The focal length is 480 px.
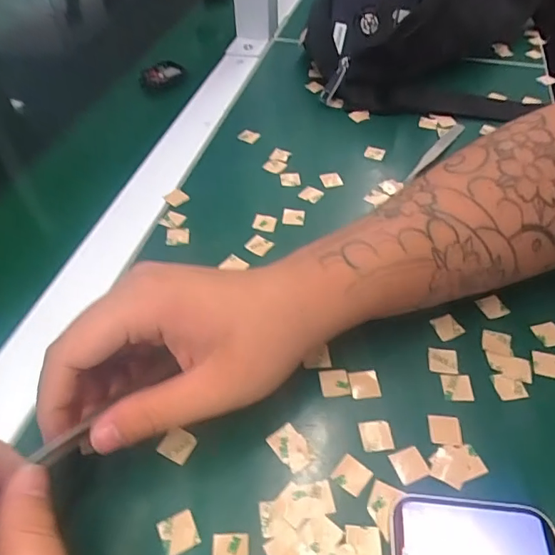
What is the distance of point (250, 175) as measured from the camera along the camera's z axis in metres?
0.40

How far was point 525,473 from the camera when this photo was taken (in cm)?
23.2

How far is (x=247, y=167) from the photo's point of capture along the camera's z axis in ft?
1.33

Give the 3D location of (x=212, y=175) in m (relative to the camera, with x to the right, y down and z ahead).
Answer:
(-0.054, -0.084, 0.398)

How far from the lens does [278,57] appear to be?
0.55 m

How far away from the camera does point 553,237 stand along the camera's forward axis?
0.27 metres

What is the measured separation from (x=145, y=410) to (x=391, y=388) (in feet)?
0.43

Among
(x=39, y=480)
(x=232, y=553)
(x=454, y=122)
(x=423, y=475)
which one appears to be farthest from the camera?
(x=454, y=122)

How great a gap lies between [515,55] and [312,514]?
1.753 ft

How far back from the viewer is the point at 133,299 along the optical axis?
0.20 meters

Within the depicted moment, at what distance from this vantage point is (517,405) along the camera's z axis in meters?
0.26

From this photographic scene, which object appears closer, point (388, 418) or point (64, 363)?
point (64, 363)

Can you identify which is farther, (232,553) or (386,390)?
(386,390)

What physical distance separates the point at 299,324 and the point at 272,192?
0.579ft

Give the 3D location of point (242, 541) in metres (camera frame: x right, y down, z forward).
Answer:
(-0.015, 0.116, 0.213)

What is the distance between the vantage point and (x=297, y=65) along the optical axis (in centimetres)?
51.9

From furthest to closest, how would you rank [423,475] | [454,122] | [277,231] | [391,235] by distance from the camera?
[454,122]
[277,231]
[391,235]
[423,475]

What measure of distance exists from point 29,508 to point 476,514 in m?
0.18

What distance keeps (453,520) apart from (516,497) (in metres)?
0.04

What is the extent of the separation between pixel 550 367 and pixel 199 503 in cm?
21.1

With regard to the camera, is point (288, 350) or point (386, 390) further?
point (386, 390)

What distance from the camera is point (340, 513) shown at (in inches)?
8.66

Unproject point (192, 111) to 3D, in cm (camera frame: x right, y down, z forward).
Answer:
(-7.7, -14.9, 43.4)
